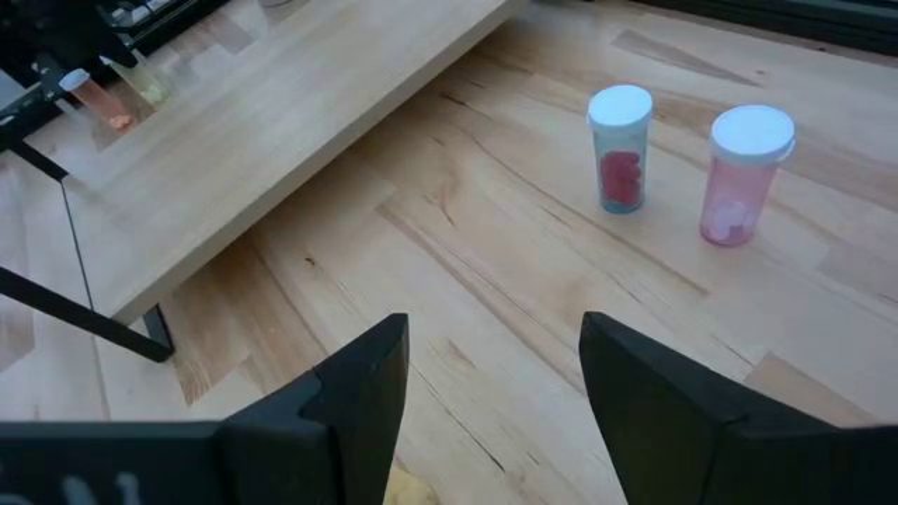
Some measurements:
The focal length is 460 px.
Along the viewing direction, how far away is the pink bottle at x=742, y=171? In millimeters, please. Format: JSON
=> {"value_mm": 173}
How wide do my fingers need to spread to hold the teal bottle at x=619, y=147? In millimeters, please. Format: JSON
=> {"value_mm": 22}
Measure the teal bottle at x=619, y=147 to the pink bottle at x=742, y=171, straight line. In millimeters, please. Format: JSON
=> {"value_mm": 50}
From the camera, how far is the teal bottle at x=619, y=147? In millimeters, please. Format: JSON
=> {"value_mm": 203}
